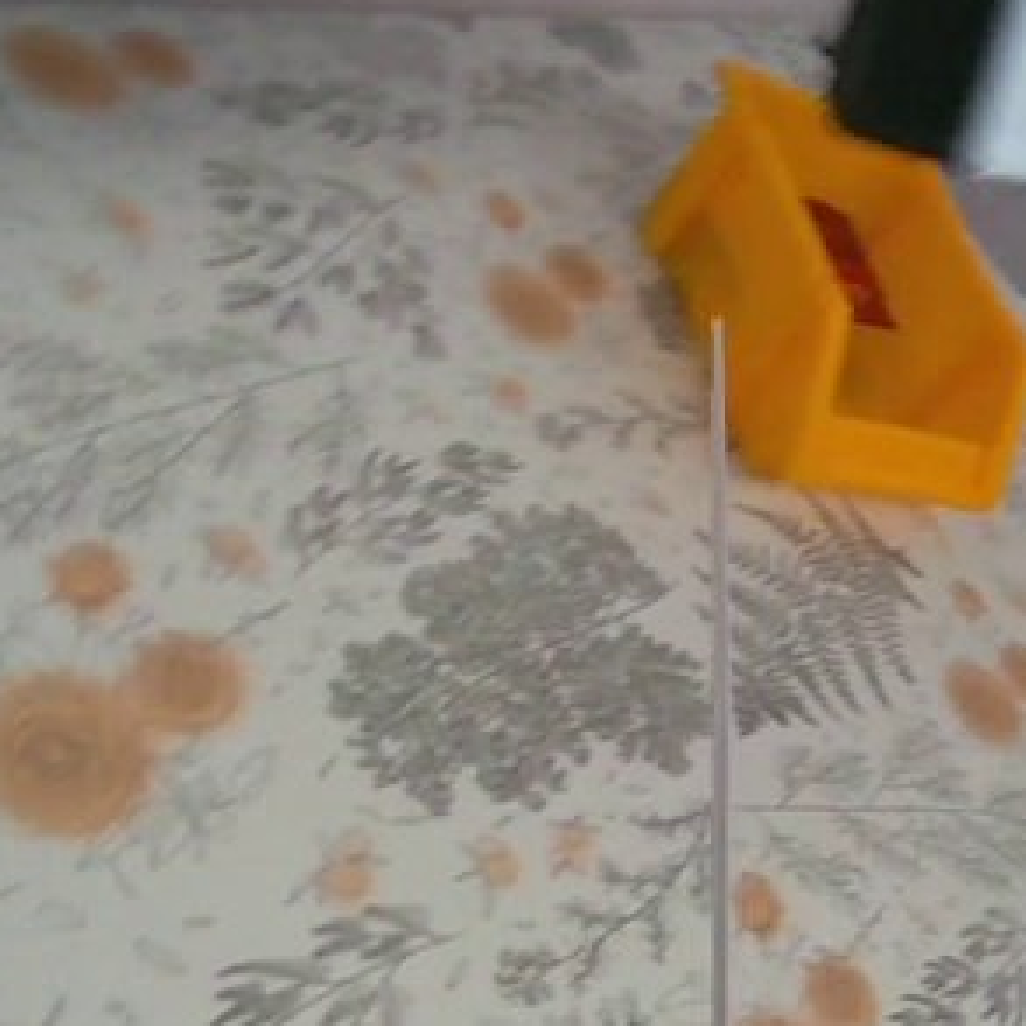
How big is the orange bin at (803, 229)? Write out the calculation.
Physical size ≈ 19.8 cm
Opposite edges: (722, 68), (938, 501)
Size in pixels = √((938 − 722)² + (501 − 68)²) = 484 px
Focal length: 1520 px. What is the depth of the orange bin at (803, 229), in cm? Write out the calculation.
Distance = focal length × physical size ÷ size in pixels = 1520 × 19.8 ÷ 484 = 62.2 cm
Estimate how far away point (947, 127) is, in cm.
19.4
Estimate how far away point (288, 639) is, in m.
0.432
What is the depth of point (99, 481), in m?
0.425
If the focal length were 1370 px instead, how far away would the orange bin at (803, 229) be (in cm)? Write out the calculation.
Distance = focal length × physical size ÷ size in pixels = 1370 × 19.8 ÷ 484 = 56.0 cm
